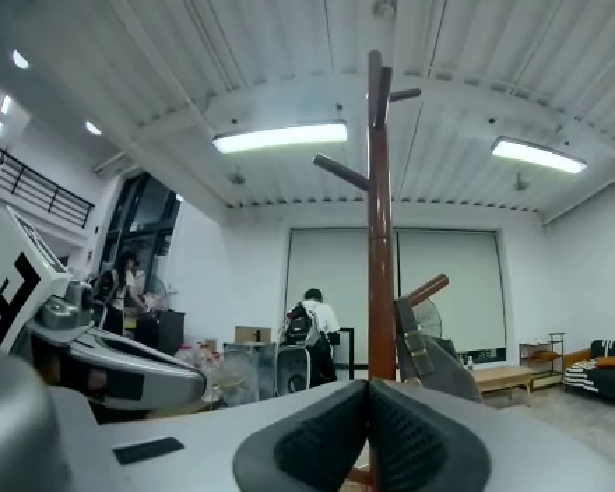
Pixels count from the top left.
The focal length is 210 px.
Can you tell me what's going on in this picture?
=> A wide-angle view from a robot gripper shows a white room with a wooden coat stand close by, people with backpacks further back, and long lights on a corrugated ceiling.
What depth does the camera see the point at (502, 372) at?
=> 2.40 metres.
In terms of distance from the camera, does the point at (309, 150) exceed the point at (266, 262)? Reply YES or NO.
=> NO.
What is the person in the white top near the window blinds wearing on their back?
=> A dark backpack
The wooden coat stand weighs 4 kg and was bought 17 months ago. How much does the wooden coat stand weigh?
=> The wooden coat stand weighs 4 kg.
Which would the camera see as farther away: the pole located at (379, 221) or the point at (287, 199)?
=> The point at (287, 199).
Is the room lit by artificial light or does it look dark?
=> It is lit by bright white light fixtures on the ceiling.
